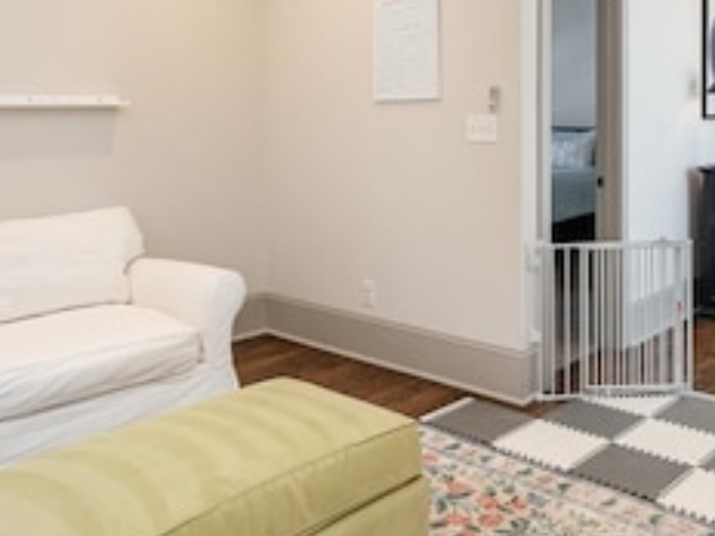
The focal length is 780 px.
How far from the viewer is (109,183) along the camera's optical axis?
3850mm

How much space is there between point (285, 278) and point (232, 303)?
1313mm

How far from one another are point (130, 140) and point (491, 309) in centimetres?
193

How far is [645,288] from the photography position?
4.10 metres

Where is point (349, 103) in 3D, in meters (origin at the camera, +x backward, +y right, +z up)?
(-3.97, -0.03, 0.88)

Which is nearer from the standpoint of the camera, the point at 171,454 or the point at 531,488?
the point at 171,454

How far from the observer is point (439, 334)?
382cm

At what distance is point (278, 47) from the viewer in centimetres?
428

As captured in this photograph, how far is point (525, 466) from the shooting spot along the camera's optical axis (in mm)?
2950

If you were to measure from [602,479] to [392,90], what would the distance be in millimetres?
1945

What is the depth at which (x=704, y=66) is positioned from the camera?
15.9ft

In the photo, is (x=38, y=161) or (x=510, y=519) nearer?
(x=510, y=519)

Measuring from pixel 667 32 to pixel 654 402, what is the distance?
221 cm

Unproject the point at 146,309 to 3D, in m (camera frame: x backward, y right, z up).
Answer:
(-3.35, -0.85, -0.13)

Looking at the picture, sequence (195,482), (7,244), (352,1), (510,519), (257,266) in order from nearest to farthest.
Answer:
(195,482) → (510,519) → (7,244) → (352,1) → (257,266)

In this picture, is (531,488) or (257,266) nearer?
(531,488)

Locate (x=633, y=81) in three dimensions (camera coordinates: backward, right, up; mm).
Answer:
(-4054, 1503, 1028)

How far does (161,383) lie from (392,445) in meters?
1.23

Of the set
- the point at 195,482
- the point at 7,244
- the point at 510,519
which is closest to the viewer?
the point at 195,482

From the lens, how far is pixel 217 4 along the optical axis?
13.4 ft

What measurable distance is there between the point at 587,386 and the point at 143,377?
193 centimetres

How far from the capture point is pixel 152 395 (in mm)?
3051

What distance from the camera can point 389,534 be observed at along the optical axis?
7.09 ft
